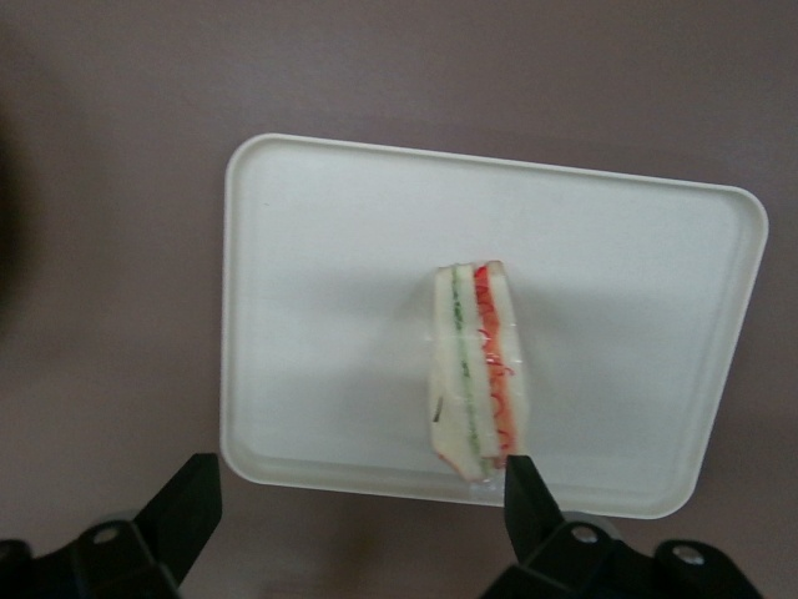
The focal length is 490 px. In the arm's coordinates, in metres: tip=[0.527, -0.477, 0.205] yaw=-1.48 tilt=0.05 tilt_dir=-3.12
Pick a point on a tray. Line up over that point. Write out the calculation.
Tray: at (338, 301)
Spot straight below the gripper: (385, 319)
Error right in the picture ≈ -0.035 m
Error up in the picture ≈ 0.014 m
Picture right, in the arm's axes = (cos(yaw), sin(yaw)) = (cos(-1.48), sin(-1.48)) = (0.091, -0.996)
Picture up, in the arm's axes = (-sin(yaw), cos(yaw)) = (0.996, 0.091)
Move = error right × picture right + error up × picture up = -0.035 × (0.091, -0.996) + 0.014 × (0.996, 0.091) = (0.011, 0.036) m
Target = tip + move = (0.527, -0.477) + (0.011, 0.036) = (0.538, -0.441) m
Length of the move = √(0.011² + 0.036²) = 0.038 m
Already lined up (within 0.02 m)? 0.038 ≥ 0.02, so no
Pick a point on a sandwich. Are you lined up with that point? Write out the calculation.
Sandwich: at (474, 376)
Spot straight below the gripper: (385, 319)
Error right in the picture ≈ 0.057 m
Error up in the picture ≈ -0.020 m
Picture right, in the arm's axes = (cos(yaw), sin(yaw)) = (cos(-1.48), sin(-1.48)) = (0.091, -0.996)
Picture up, in the arm's axes = (-sin(yaw), cos(yaw)) = (0.996, 0.091)
Move = error right × picture right + error up × picture up = 0.057 × (0.091, -0.996) + (-0.020) × (0.996, 0.091) = (-0.015, -0.059) m
Target = tip + move = (0.527, -0.477) + (-0.015, -0.059) = (0.512, -0.536) m
Length of the move = √((-0.015)² + (-0.059)²) = 0.061 m
Lined up (within 0.02 m)? 0.061 ≥ 0.02, so no
